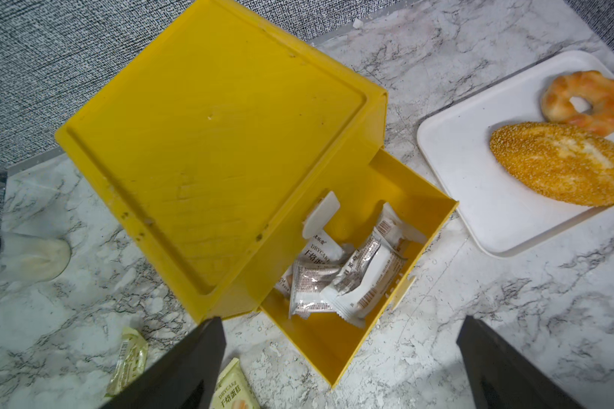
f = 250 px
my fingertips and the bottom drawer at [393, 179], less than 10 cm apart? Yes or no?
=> No.
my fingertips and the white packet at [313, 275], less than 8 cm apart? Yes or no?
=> No.
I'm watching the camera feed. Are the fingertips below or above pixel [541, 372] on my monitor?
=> Above.
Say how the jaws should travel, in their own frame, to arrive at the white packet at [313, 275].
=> 2.4 cm left, 9.7 cm down, 12.4 cm forward.
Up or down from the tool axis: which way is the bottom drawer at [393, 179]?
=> Down.
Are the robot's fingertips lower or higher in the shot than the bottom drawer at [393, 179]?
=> Lower.
